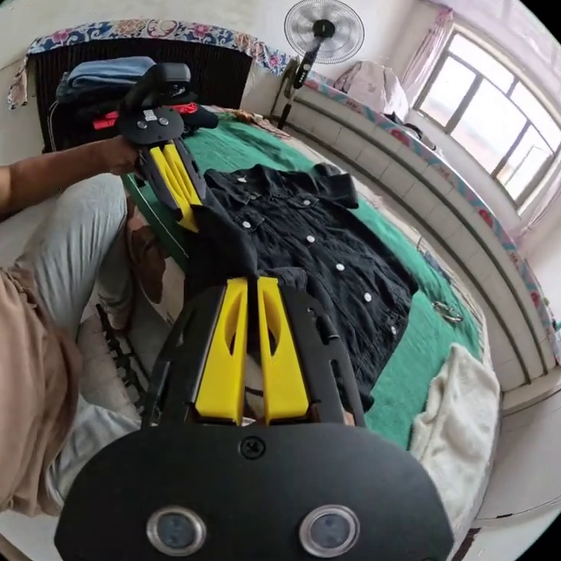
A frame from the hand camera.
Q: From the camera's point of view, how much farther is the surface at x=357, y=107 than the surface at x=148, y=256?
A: 0.930 metres
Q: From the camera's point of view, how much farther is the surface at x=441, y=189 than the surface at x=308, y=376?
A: 1.247 metres
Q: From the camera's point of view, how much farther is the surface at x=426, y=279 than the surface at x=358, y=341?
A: 0.301 metres
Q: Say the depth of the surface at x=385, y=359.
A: 0.474 metres
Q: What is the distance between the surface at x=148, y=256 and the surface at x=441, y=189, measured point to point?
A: 1.896 metres
